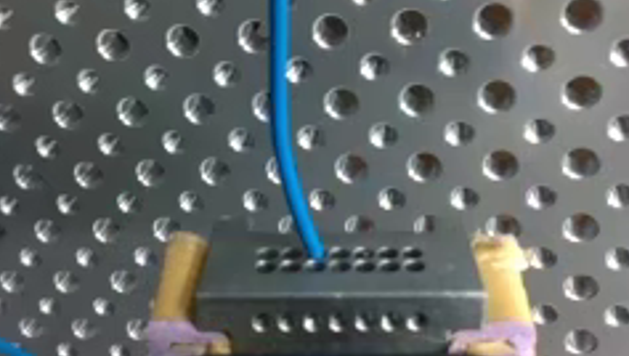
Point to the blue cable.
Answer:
(277, 33)

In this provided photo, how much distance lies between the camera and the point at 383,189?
8.66 inches

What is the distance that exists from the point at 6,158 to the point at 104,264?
44 millimetres

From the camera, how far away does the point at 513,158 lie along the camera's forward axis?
0.209 meters

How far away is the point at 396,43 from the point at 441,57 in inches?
0.46

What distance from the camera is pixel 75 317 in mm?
271

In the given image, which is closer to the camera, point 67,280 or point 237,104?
point 237,104

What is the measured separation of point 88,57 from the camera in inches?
8.55

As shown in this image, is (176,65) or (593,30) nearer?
(593,30)

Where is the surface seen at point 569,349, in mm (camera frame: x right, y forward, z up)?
(75, 235, -50)

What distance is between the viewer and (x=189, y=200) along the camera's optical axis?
0.239 metres

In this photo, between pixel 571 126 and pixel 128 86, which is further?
pixel 128 86

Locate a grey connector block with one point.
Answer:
(338,298)

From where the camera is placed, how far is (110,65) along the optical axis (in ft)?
0.713

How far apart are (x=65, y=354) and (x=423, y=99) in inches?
6.31

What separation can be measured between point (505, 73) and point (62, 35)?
117mm

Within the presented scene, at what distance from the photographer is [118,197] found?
9.50 inches

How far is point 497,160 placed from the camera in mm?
211

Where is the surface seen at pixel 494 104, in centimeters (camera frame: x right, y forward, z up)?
(4.6, 20.3, 1.9)
